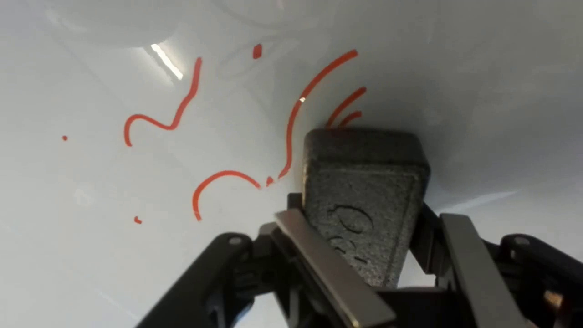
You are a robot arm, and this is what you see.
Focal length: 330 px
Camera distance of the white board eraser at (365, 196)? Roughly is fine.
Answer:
0.14 metres
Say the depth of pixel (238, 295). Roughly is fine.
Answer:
0.11 metres
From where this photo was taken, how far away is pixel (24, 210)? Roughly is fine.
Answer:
0.22 metres
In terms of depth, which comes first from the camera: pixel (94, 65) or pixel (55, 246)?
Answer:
pixel (94, 65)
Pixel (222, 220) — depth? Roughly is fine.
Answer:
0.20 metres
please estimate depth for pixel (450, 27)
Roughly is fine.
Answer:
0.13 metres
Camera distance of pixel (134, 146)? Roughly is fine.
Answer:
0.18 metres
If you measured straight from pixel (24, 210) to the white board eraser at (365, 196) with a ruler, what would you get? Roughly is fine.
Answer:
0.22 metres
